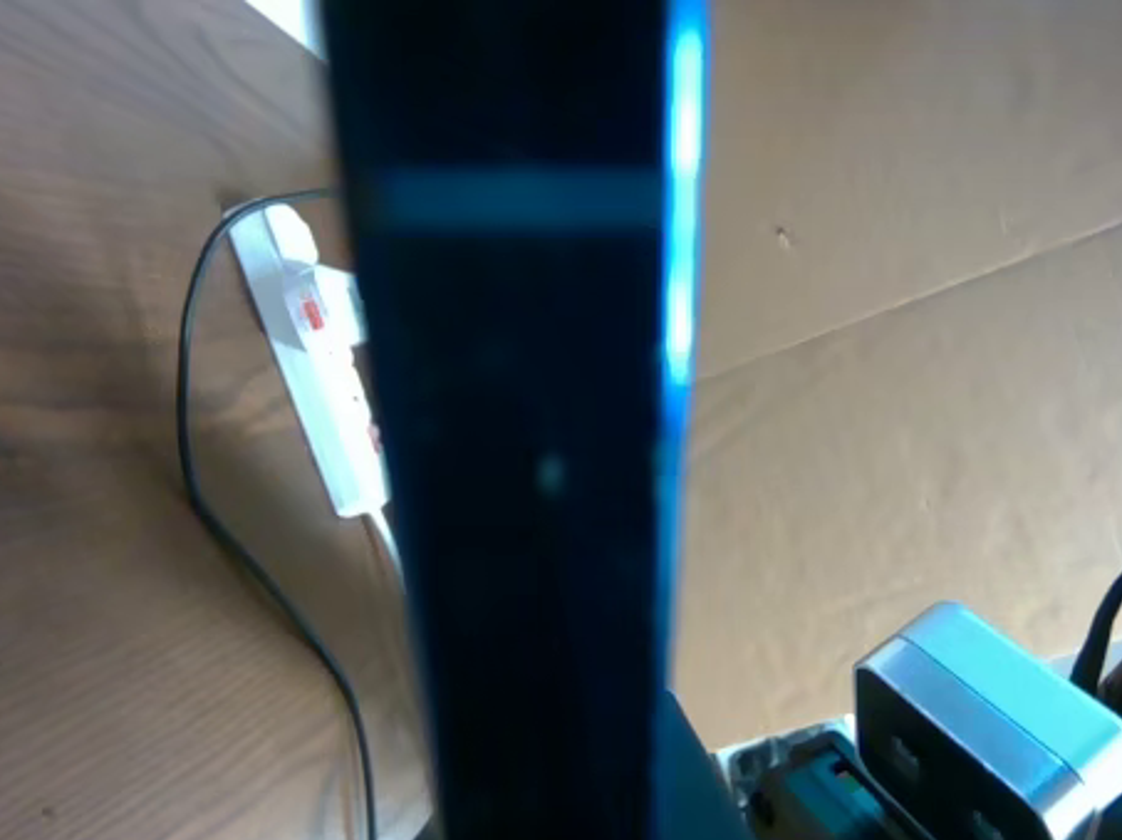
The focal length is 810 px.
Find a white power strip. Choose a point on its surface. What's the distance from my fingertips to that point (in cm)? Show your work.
Where the fingertips would meet: pixel (595, 732), depth ≈ 9.5 cm
White power strip: pixel (303, 293), depth ≈ 47.4 cm
Ahead = object depth - fingertip depth = 47.4 - 9.5 = 37.9 cm
Right of the fingertips ≈ -17.6 cm
Down from the fingertips ≈ -12.4 cm
Straight-line distance = sqrt(ahead^2 + right^2 + down^2) = sqrt(37.9^2 + (-17.6)^2 + (-12.4)^2) = 43.6 cm
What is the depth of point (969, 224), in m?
0.794
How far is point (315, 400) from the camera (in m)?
0.495
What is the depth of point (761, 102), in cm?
81.3
